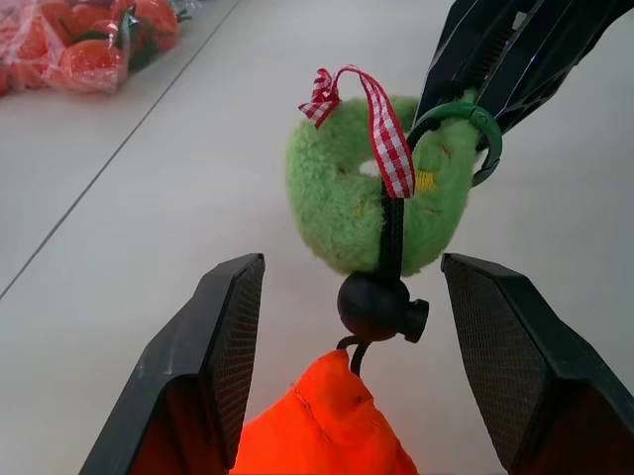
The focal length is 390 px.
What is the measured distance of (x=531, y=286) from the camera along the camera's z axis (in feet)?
0.246

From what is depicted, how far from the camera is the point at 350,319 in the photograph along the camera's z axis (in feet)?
0.282

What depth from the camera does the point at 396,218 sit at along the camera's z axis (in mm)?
85

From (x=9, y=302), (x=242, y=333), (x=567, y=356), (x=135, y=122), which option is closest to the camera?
(x=567, y=356)

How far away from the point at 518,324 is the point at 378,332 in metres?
0.029

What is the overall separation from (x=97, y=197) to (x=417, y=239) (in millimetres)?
214

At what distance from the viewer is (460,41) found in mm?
97

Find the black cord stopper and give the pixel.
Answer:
[379,306]

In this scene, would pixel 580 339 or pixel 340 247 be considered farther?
pixel 340 247

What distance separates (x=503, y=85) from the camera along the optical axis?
9.0 cm

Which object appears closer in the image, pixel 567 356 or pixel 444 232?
pixel 567 356

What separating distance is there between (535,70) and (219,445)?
10.4cm

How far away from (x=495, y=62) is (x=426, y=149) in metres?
0.028

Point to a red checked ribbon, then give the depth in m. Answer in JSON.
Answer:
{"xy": [387, 131], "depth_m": 0.085}

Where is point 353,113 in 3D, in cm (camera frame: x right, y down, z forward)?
(0.9, -3.2, 9.9)

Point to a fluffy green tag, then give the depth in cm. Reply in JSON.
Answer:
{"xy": [367, 206], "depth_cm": 8.8}

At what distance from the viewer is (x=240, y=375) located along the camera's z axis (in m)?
0.078

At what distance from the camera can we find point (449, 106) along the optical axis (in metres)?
0.091

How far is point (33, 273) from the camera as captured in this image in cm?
19.8

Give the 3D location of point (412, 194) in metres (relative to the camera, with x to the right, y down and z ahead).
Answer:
(0.021, -0.010, 0.084)
